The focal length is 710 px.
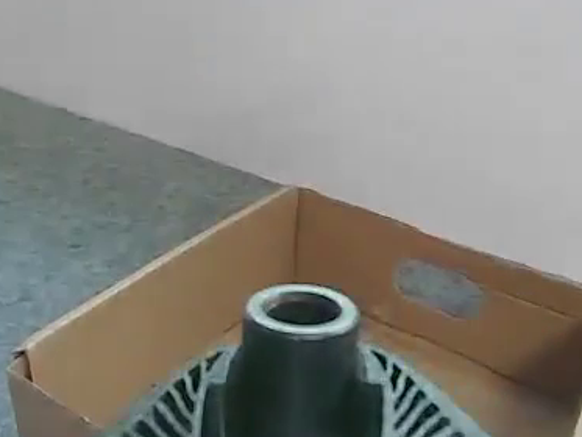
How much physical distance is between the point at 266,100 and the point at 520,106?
0.585ft

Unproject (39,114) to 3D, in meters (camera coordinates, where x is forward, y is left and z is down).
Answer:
(0.621, 0.210, -0.087)

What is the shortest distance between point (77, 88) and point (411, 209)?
298mm

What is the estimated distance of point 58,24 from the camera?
0.575m

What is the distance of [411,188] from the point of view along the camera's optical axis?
18.20 inches

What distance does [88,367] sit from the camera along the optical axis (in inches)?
11.06

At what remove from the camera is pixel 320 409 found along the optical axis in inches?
4.39

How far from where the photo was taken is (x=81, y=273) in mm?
416

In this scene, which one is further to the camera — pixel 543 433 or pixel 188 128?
pixel 188 128

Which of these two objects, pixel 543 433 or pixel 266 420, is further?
pixel 543 433

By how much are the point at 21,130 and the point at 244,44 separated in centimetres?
21.5

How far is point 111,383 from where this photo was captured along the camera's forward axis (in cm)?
29.6

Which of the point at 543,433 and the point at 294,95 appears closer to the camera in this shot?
the point at 543,433

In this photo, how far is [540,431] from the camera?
1.036ft

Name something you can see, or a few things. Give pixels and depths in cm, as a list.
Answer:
- dark sleeve (298, 345): 10.7 cm

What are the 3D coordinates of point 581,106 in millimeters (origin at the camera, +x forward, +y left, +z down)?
(384, -162, -62)

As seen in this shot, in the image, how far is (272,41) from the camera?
1.559ft
